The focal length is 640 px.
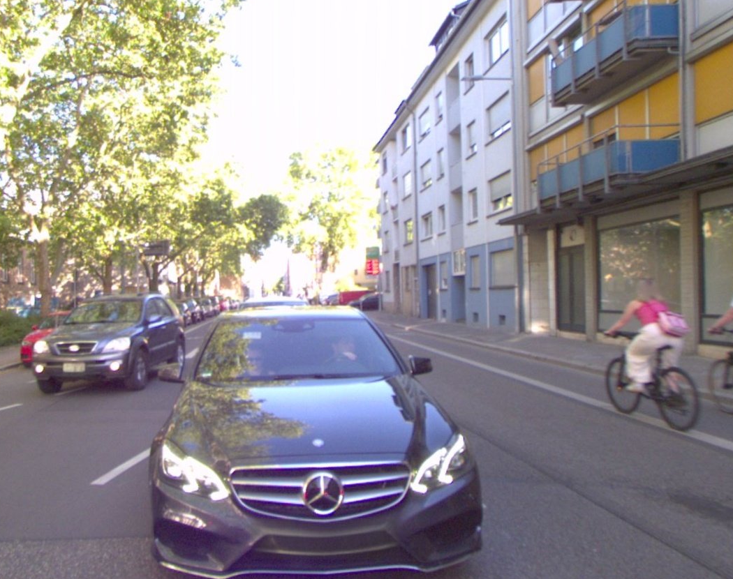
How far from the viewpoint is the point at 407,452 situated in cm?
346

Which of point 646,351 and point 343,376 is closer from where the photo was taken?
point 343,376

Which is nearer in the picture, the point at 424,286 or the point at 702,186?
the point at 702,186

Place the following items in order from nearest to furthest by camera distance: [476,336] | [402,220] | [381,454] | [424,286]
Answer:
[381,454] < [476,336] < [424,286] < [402,220]

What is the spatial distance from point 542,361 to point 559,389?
407 cm

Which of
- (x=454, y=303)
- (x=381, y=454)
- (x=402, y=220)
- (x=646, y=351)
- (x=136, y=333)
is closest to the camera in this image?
(x=381, y=454)

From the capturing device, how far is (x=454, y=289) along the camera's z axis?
31.2m

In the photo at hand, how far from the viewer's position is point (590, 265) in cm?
1833

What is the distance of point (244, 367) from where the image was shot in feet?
16.7

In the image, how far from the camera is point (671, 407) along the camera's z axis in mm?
7653

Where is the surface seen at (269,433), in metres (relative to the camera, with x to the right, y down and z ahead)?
(-0.59, 0.83, 3.59)

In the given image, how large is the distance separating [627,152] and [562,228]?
5.96 metres

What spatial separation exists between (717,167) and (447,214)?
65.1ft

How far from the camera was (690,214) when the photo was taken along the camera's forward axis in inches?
564

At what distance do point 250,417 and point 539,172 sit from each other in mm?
19233

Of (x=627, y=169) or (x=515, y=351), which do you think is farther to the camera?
(x=515, y=351)

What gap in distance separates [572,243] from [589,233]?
1.26 meters

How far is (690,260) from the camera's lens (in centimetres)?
1434

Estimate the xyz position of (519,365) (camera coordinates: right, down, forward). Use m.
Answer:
(3.31, 1.76, 15.40)

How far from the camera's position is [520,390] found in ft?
37.6

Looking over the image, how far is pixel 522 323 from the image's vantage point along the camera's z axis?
22839mm

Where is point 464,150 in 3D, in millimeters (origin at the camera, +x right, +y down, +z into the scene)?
(3905, -6024, 28851)

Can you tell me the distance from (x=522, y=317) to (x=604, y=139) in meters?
7.09
